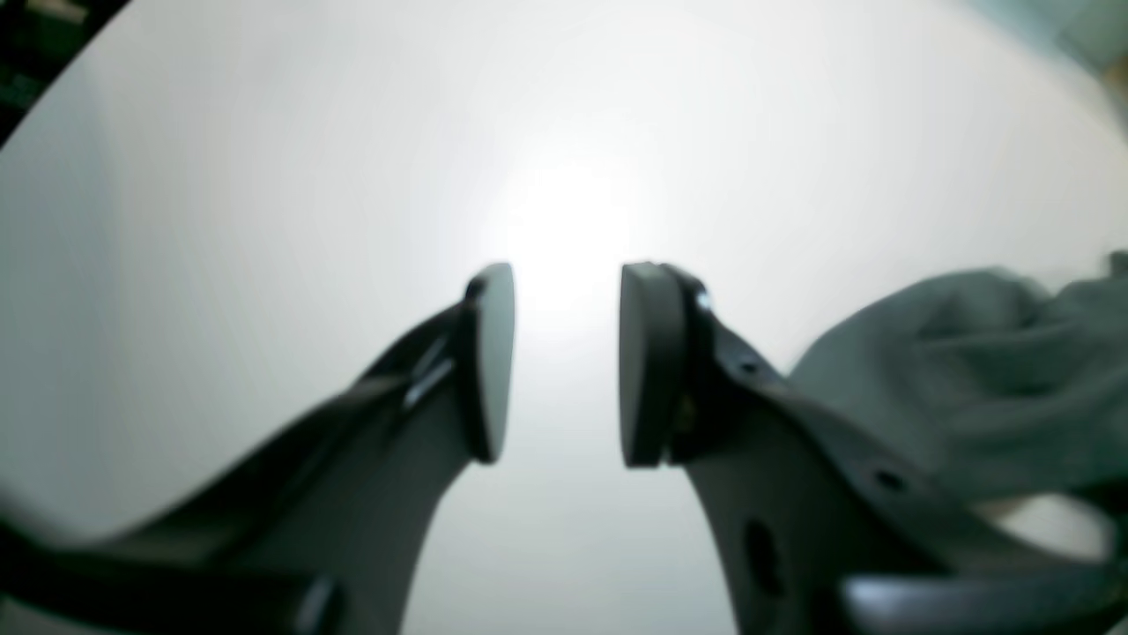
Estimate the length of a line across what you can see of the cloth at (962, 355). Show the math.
True size ≈ 14.5 cm
Endpoints: (953, 274), (980, 499)
Apparent size = √((980 − 953)² + (499 − 274)²) = 227 px
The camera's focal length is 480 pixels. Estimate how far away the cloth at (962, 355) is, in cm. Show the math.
Distance from the camera = focal length × true size ÷ apparent size = 480 × 14.5 ÷ 227 = 30.7 cm
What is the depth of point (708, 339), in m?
0.088
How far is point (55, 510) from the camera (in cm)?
18.1
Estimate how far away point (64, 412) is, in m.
0.195
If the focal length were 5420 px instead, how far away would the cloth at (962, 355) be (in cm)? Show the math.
Distance from the camera = focal length × true size ÷ apparent size = 5420 × 14.5 ÷ 227 = 346.2 cm
